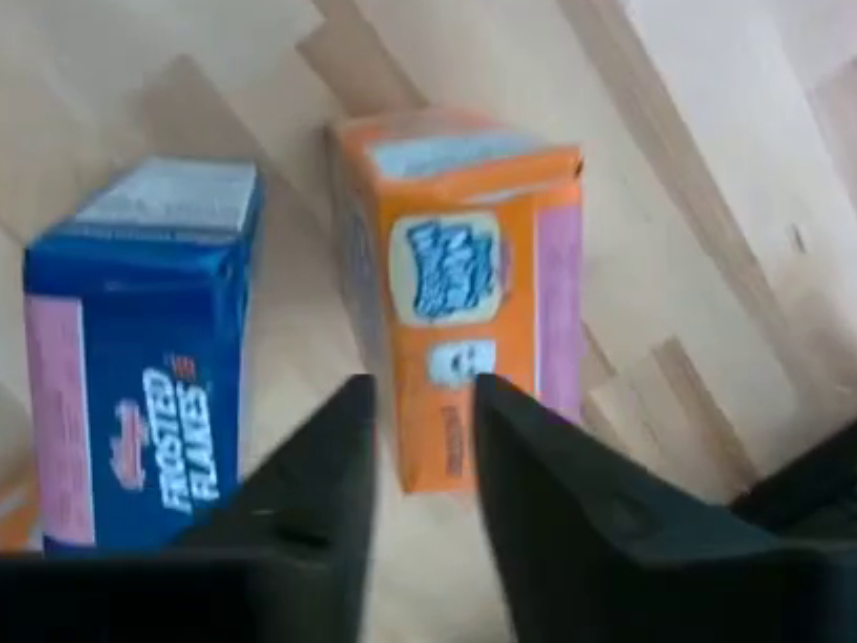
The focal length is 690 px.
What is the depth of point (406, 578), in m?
0.317
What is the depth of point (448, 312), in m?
0.139
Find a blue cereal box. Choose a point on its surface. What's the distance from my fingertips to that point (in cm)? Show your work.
Where the fingertips would meet: pixel (440, 411), depth ≈ 10.9 cm
Blue cereal box: pixel (137, 270), depth ≈ 13.4 cm
Ahead = object depth − fingertip depth = 13.4 − 10.9 = 2.5 cm
Right of the fingertips ≈ -5.6 cm
Down from the fingertips ≈ -2.3 cm
Total distance = √(ahead² + right² + down²) = √(2.5² + (-5.6)² + (-2.3)²) = 6.5 cm
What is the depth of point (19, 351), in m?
0.261
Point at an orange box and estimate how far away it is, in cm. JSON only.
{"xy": [458, 221], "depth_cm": 13.4}
